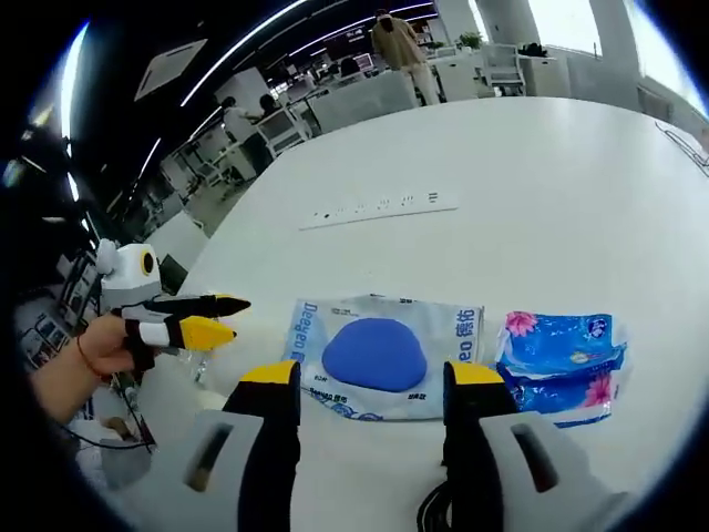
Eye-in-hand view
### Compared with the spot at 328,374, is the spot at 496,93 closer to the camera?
no

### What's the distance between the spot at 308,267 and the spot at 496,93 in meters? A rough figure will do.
3.20

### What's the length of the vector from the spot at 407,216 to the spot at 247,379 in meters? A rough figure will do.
0.31

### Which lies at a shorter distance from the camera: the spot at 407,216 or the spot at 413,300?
spot at 413,300

